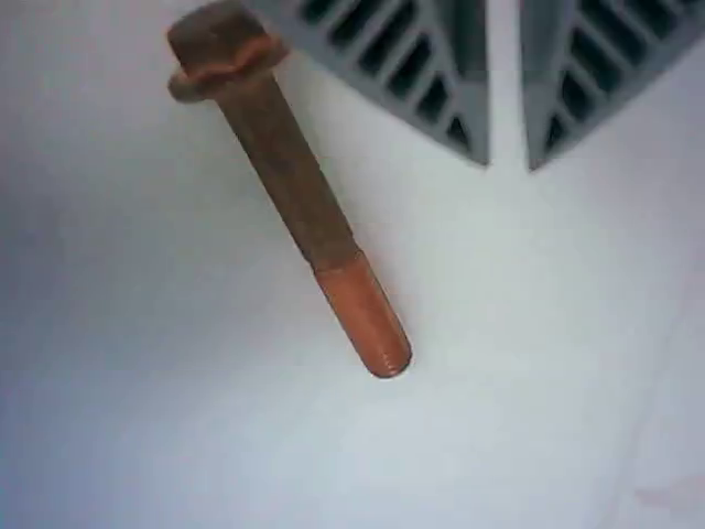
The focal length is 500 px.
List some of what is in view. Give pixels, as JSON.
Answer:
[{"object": "bolt", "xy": [291, 193]}]

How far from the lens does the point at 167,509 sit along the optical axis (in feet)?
0.550

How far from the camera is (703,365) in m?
0.175

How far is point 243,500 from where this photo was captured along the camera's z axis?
0.548ft
